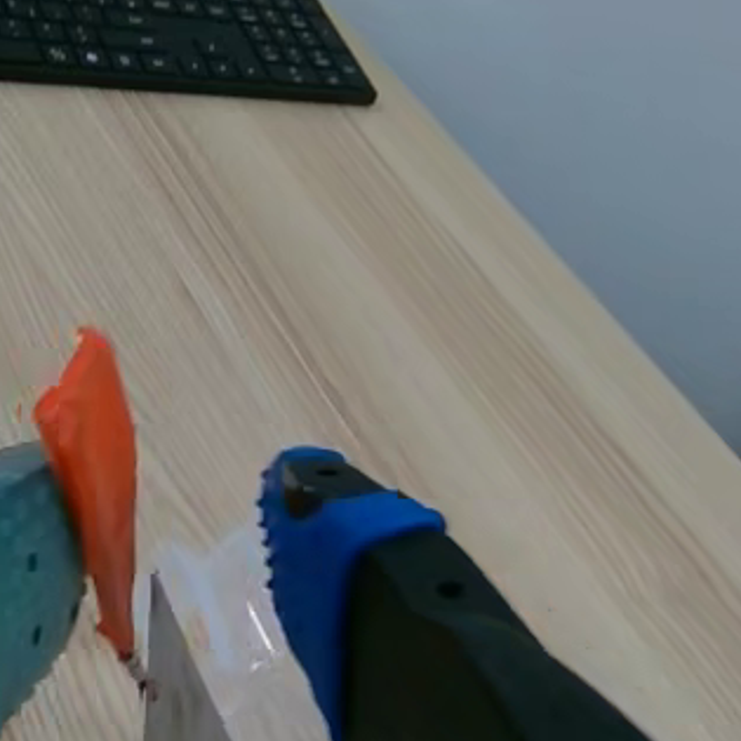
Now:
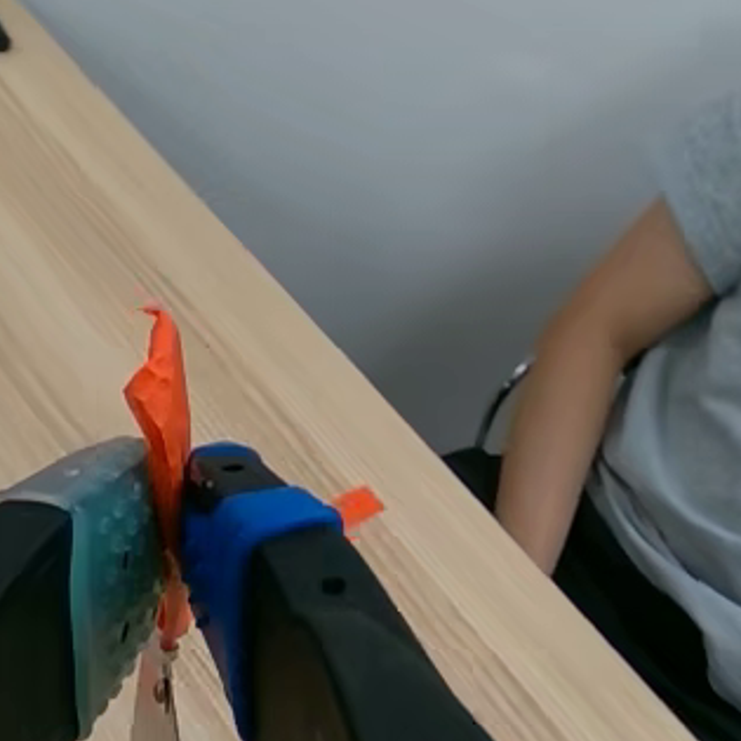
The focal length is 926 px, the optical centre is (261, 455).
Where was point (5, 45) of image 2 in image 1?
[370, 99]
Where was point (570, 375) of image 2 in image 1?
out of view
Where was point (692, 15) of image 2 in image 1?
out of view
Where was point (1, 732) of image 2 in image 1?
on the gripper
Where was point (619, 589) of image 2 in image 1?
out of view
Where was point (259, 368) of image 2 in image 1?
out of view
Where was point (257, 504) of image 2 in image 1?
on the gripper
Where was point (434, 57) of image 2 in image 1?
out of view
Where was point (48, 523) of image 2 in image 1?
on the gripper
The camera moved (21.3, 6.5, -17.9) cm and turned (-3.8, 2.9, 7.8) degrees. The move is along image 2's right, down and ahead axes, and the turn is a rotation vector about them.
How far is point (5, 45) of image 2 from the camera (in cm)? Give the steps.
In image 1: (370, 99)
Lens distortion: small
Corrected for the turn = (370, 99) rotated by (3.8, -2.9, -7.8) degrees = (271, 19)
Disparity in x = 271 - 5 = 266 px
Pixels from centre = 271 - 261 = 10 px
Depth = (focal length * move right - pixels from centre * move ahead) / disparity = (926 * 21.3 - 10 * (-17.9)) / 266 = (19723.8 - (-179)) / 266 = 19902.8 / 266 = 74.8 cm
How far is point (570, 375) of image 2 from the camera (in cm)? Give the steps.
In image 1: out of view, so can't triangulate
Estimated depth: about 81.7 cm
